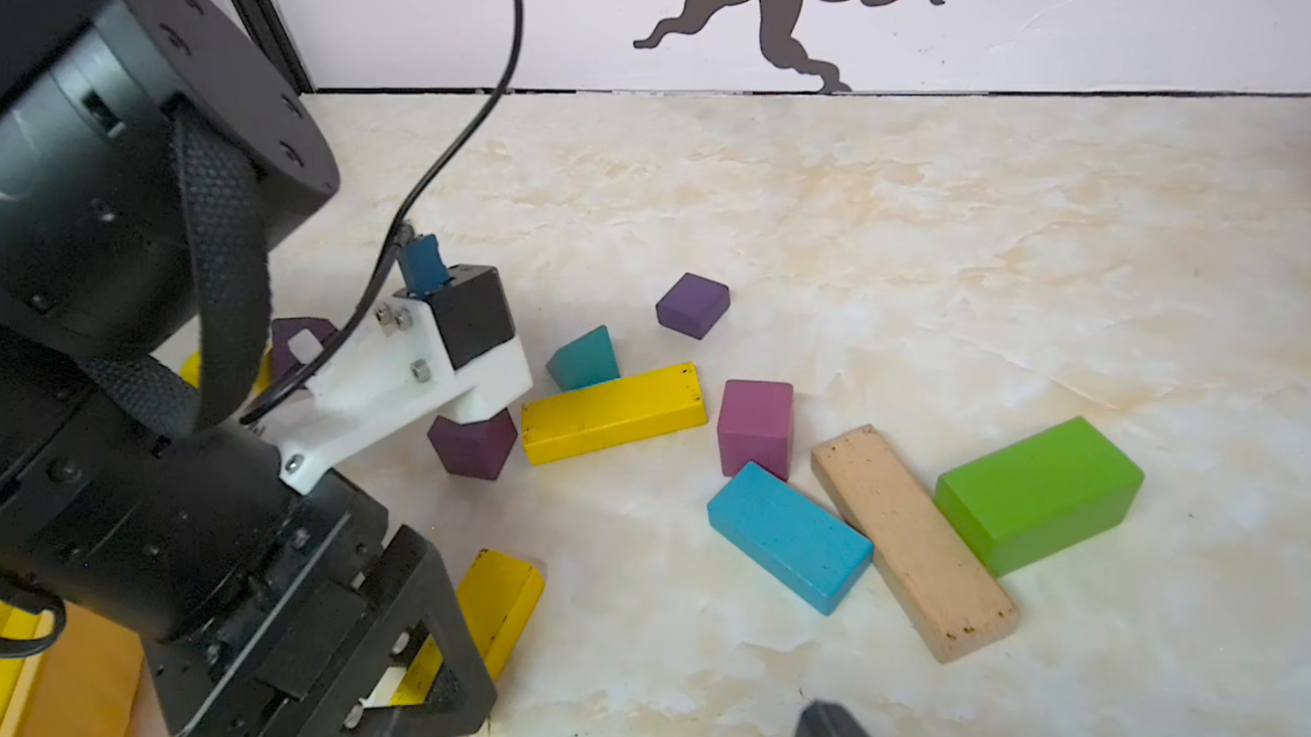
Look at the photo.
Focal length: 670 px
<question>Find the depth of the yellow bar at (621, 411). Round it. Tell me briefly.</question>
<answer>Estimated at 33 cm.</answer>
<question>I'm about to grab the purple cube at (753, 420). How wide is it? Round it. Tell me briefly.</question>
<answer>Around 3 cm across.</answer>
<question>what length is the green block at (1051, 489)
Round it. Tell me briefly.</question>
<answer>I make the green block at (1051, 489) about 7 cm.</answer>
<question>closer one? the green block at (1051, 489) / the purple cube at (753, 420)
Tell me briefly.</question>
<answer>The green block, I think.</answer>
